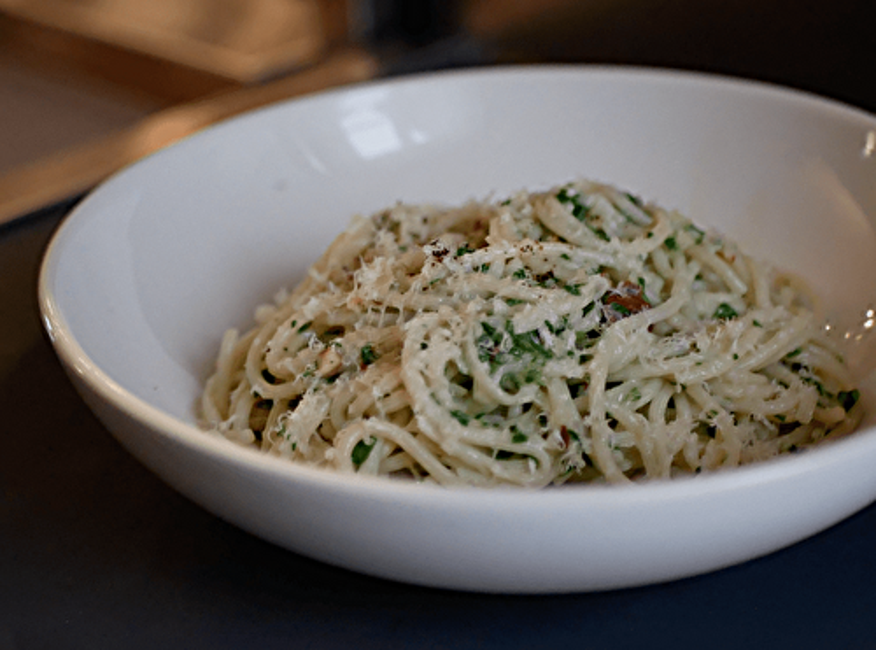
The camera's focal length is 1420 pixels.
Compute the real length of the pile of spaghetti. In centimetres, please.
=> 14.5 cm
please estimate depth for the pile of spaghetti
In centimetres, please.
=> 31.9 cm
